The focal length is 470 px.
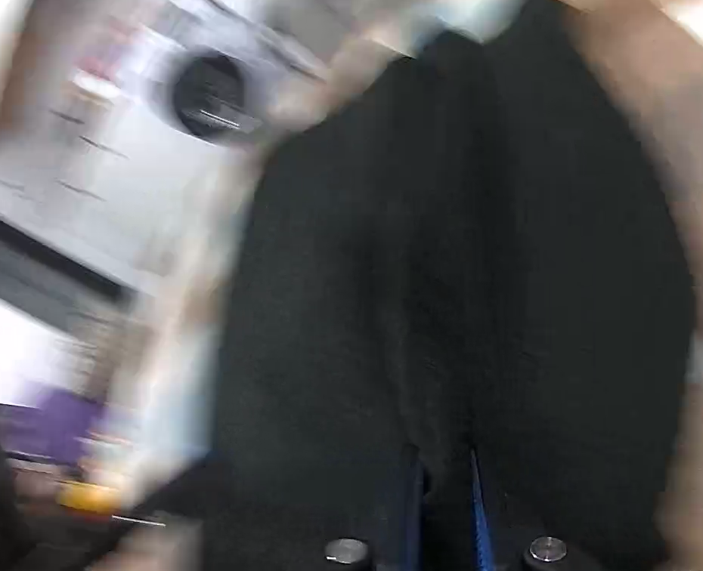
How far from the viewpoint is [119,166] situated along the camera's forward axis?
2.61m

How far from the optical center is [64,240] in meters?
3.08

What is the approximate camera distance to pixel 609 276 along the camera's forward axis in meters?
0.14

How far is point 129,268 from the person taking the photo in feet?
11.09

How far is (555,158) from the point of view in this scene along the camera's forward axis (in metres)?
0.19

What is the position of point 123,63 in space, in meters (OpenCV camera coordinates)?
(-1.196, -1.136, 1.943)

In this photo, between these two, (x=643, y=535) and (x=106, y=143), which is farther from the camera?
(x=106, y=143)

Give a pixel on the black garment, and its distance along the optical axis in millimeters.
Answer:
(574, 279), 152 millimeters

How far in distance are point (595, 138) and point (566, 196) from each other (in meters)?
0.04

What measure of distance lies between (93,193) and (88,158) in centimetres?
30.5

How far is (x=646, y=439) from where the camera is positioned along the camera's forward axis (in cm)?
10.9

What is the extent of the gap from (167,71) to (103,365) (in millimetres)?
1362

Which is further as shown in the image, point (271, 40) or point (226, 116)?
point (226, 116)

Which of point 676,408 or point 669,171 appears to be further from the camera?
point 669,171

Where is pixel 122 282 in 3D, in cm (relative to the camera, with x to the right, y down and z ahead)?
(-183.1, -7.9, 334.7)

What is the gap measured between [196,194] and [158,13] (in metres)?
1.24

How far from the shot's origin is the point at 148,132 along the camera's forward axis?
2385 millimetres

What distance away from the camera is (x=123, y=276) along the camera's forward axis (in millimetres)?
3382
